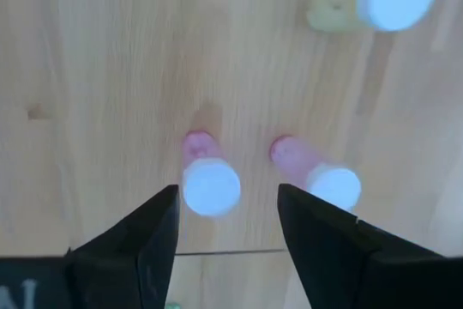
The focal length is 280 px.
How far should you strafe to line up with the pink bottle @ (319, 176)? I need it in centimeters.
4.8 cm right to line up with the pink bottle @ (319, 176).
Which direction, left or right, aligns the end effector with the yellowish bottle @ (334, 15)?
Pretty sure it's right.
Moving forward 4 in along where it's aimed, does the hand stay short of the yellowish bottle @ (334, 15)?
No.
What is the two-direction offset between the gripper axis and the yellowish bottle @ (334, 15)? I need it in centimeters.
The in-plane displacement from the gripper axis to the yellowish bottle @ (334, 15) amounts to 5.6 cm right and 7.1 cm up.
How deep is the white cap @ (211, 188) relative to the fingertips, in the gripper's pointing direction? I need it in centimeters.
About 1.8 cm, forward only.
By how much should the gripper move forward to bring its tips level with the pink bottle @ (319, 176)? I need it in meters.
Roughly 0.029 m ahead of the tips.
